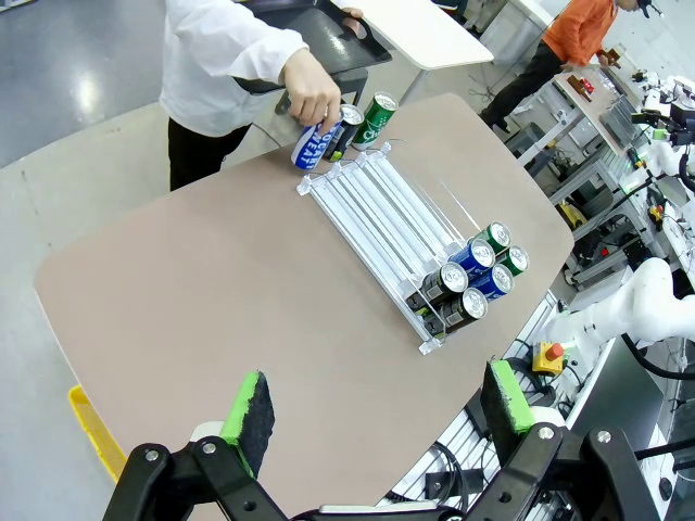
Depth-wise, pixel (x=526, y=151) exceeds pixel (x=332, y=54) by 167.5 cm.
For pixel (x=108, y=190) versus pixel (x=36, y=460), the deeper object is pixel (x=108, y=190).
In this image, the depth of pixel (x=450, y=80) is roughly 284.1 cm.
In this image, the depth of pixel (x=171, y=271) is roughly 55.1 cm.
